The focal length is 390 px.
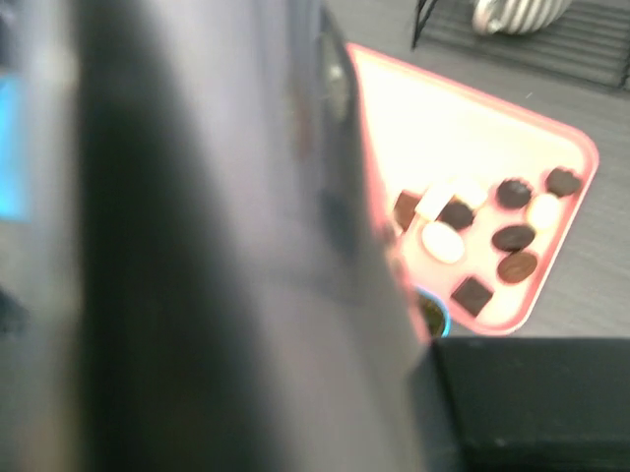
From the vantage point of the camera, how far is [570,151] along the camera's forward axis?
1.204ft

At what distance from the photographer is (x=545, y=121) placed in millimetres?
374

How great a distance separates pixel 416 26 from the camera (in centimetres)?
41.5

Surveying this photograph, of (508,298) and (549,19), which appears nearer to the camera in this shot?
(508,298)

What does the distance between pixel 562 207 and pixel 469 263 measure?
0.330 ft

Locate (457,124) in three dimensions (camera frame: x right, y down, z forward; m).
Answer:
(0.144, -0.114, 0.393)

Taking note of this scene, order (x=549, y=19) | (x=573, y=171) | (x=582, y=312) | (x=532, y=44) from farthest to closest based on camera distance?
1. (x=532, y=44)
2. (x=549, y=19)
3. (x=573, y=171)
4. (x=582, y=312)

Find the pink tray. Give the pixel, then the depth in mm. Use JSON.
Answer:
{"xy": [463, 118], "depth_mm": 394}

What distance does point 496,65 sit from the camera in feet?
1.359

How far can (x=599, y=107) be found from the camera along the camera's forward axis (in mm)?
382

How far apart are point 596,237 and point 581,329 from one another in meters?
0.085

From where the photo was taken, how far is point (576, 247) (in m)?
0.338

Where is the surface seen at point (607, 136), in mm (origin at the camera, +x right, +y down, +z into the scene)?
(283, -97, 370)

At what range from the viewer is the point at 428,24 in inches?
17.50

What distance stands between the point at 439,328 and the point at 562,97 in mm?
287

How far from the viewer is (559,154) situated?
36.7 centimetres

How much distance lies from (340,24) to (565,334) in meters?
0.408

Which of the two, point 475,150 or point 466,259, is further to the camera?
point 475,150
